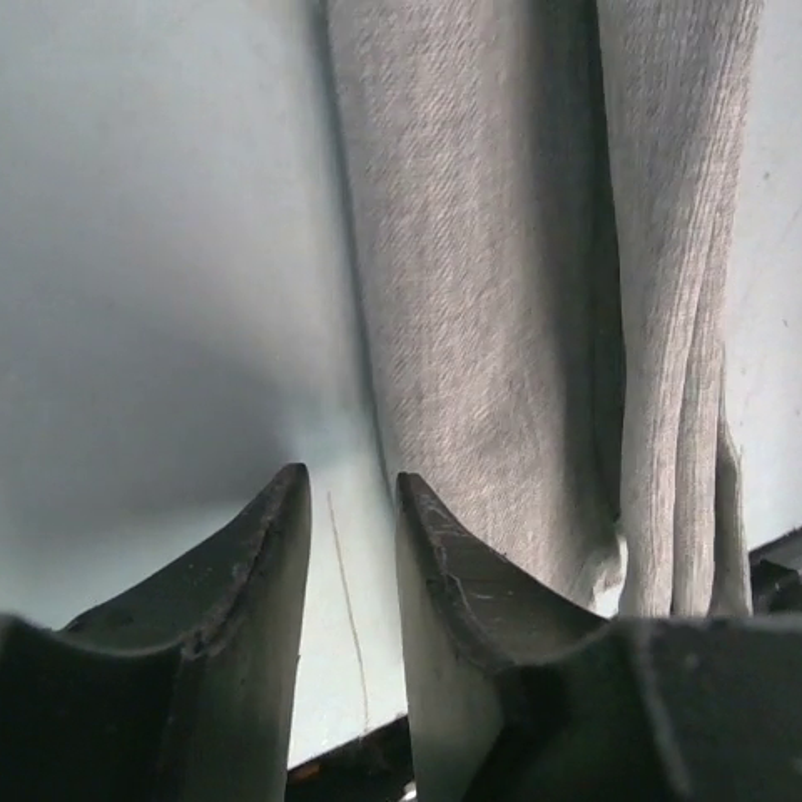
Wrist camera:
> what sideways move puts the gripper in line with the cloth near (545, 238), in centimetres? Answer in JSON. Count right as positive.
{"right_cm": 5.0}
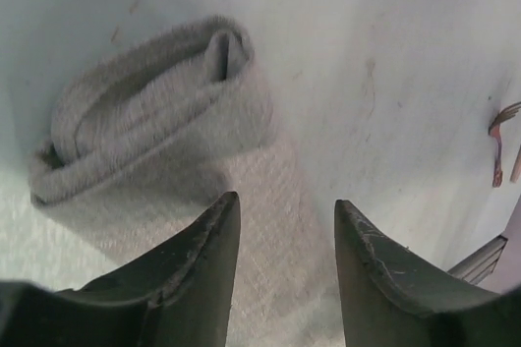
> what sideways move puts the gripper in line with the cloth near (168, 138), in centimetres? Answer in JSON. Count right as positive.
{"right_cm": -3.8}
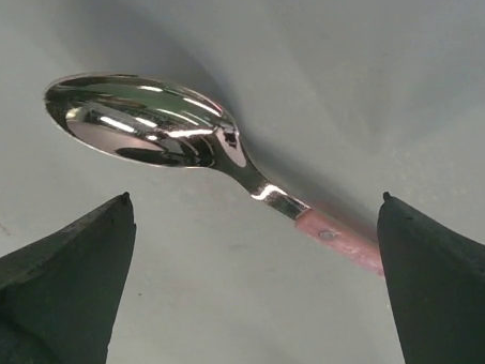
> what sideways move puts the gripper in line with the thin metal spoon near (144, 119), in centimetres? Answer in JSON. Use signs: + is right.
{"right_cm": -3.5}
